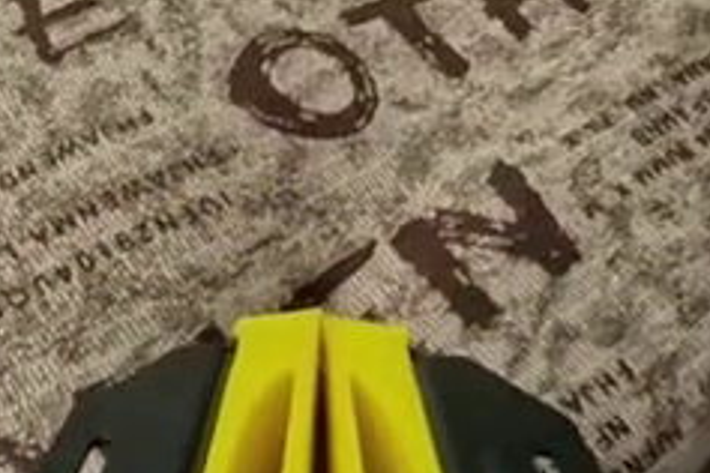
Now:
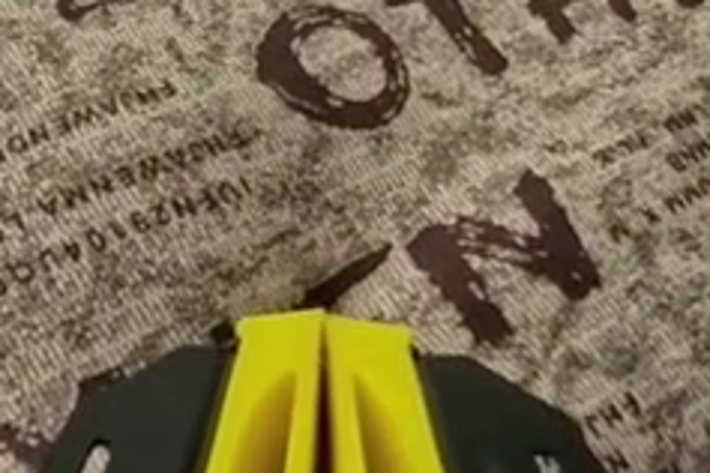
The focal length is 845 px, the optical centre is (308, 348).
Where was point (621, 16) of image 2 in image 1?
[575, 8]
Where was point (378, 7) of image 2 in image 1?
[342, 26]
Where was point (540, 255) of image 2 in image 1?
[520, 239]
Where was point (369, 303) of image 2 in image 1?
[359, 298]
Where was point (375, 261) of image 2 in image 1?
[362, 258]
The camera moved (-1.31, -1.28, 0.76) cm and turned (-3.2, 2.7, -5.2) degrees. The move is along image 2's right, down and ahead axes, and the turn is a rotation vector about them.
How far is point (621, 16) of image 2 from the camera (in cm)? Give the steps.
Same point in image 1: (575, 8)
Lens distortion: too large to triangulate
Depth ≈ 25.3 cm
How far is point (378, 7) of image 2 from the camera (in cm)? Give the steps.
Same point in image 1: (342, 26)
Lens distortion: too large to triangulate
Depth ≈ 23.9 cm
